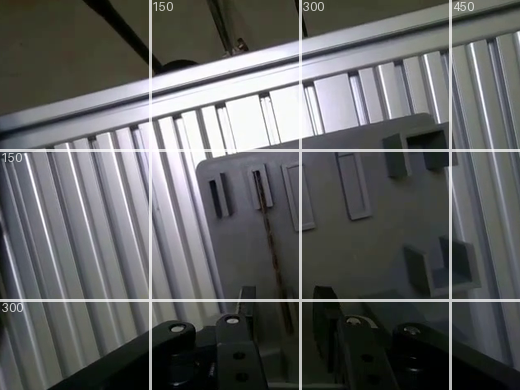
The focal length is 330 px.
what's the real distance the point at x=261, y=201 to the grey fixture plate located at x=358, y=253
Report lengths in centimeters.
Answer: 9.5
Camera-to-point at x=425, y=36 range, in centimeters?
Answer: 27.7
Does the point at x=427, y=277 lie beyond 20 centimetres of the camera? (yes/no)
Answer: yes
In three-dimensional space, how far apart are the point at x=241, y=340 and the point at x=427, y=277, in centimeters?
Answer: 19.7
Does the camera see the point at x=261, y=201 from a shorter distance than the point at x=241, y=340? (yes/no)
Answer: no
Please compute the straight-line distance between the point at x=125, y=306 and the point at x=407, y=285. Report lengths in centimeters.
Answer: 25.1
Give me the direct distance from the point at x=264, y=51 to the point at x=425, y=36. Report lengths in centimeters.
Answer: 13.8
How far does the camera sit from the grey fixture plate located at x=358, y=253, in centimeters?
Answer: 27.7
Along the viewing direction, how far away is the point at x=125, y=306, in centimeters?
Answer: 29.3
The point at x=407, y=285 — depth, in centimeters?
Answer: 27.7
